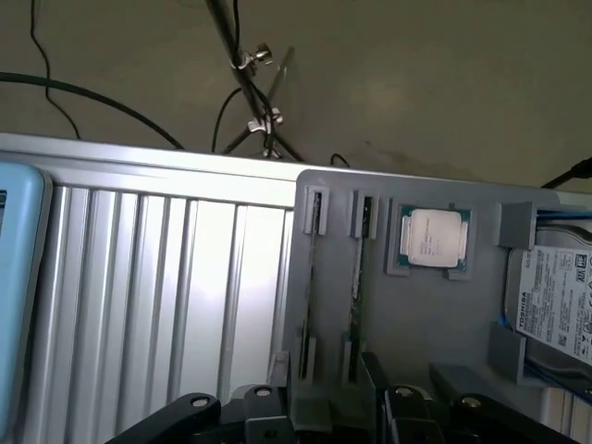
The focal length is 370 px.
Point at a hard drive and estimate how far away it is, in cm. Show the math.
Position in the image: (556, 310)
Edges: (548, 224), (548, 374)
Apparent span = 374 - 224 = 150 px
Real span ≈ 9.6 cm
Depth = focal length × real span / apparent span = 370 × 9.6 / 150 = 23.7 cm
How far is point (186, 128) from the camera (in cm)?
112.7
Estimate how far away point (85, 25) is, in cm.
112.7
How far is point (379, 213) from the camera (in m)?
0.28
